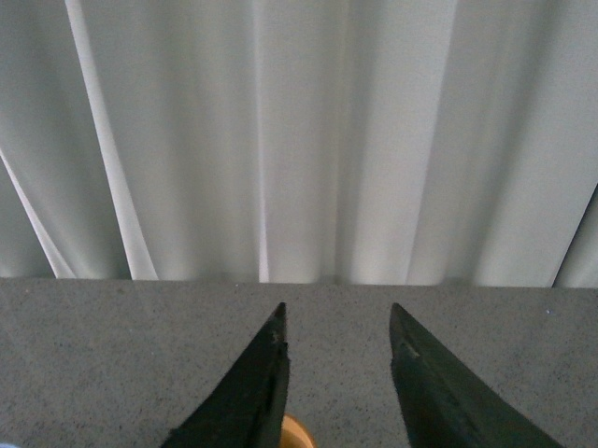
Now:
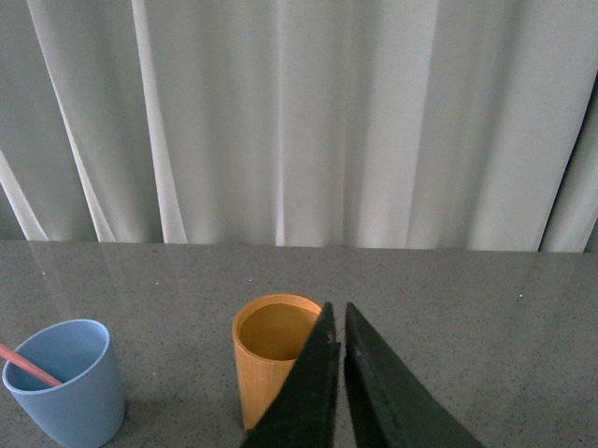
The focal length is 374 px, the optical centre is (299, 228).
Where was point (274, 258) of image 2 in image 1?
[256, 299]
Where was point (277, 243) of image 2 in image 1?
[261, 279]
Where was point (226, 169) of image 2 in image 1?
[199, 199]
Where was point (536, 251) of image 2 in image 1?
[551, 287]
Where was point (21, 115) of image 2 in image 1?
out of view
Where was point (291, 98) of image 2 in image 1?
[273, 122]
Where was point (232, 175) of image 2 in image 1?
[206, 205]
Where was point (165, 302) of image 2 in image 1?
[128, 365]
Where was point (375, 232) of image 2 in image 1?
[371, 268]
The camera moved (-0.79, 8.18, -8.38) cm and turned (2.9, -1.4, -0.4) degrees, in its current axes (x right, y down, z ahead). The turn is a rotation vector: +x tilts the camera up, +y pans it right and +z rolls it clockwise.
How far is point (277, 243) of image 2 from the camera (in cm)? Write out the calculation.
In image 1: (261, 279)
Lens distortion: small
Corrected for the turn = (261, 279) rotated by (-2.9, 1.4, 0.4) degrees = (270, 298)
Disparity in y = 298 - 243 = 55 px
Pixels from centre = 298 - 228 = 70 px
Depth = (focal length * move down - pixels from centre * move ahead) / disparity = (374 * 8.18 - 70 * (-8.38)) / 55 = (3059.32 - (-586.6)) / 55 = 3645.92 / 55 = 66.3 cm
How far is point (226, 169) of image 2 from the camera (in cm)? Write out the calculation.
In image 1: (199, 199)
Lens distortion: small
Corrected for the turn = (199, 199) rotated by (-2.9, 1.4, 0.4) degrees = (209, 217)
Disparity in y = 217 - 169 = 48 px
Pixels from centre = 217 - 228 = -11 px
Depth = (focal length * move down - pixels from centre * move ahead) / disparity = (374 * 8.18 - (-11) * (-8.38)) / 48 = (3059.32 - 92.18) / 48 = 2967.14 / 48 = 61.8 cm
